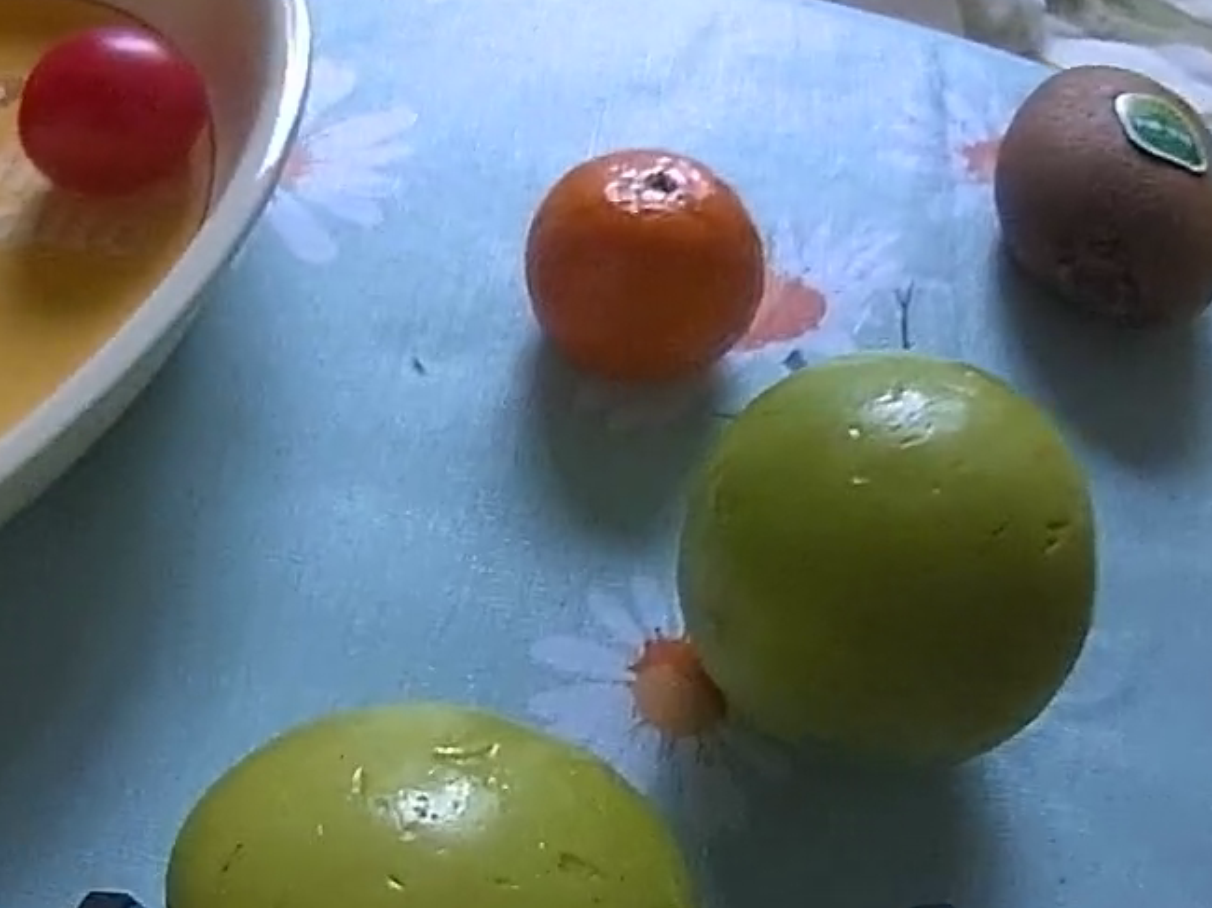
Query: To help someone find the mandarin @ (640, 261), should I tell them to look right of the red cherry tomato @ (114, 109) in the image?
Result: Yes.
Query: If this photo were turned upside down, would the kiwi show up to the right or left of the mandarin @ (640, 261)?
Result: Left.
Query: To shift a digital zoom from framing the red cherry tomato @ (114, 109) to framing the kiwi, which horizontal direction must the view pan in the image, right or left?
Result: Right.
